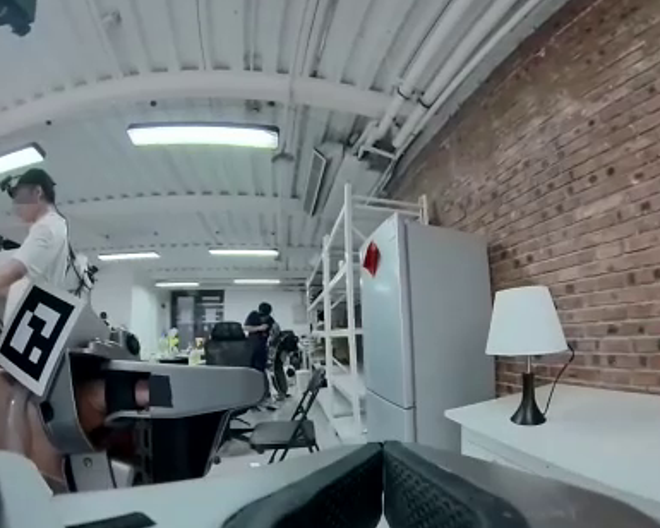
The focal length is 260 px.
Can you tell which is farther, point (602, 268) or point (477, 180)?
point (477, 180)

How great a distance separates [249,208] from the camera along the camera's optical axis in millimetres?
3920

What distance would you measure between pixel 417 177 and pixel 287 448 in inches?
90.80

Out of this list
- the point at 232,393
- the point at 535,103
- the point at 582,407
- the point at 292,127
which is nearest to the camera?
the point at 232,393

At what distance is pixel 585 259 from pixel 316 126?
248.9cm

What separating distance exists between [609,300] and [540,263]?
37.0cm

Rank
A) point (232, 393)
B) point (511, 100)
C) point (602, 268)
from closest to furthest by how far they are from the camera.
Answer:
point (232, 393) < point (602, 268) < point (511, 100)

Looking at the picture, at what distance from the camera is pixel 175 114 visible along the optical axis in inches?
87.48

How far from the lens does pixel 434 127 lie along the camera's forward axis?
1.966 meters

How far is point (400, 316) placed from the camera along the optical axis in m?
1.033

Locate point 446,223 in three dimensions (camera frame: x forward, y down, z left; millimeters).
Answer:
(1746, -311, -817)

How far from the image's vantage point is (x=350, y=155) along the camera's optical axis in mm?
2446

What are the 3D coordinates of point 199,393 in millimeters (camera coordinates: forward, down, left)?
(142, 75, 83)

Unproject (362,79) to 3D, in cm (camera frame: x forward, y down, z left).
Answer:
(195.3, -150.6, -20.6)

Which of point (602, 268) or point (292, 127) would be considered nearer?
point (602, 268)

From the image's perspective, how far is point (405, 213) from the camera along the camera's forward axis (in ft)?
6.262

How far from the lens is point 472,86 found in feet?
4.880

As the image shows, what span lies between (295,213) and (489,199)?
3218mm

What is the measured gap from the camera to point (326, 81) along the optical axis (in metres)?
1.976

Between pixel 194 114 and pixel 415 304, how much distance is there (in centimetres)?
256.4

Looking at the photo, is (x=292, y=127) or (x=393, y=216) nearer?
(x=393, y=216)

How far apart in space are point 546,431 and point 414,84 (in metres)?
1.918

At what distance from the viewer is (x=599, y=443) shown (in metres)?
0.276
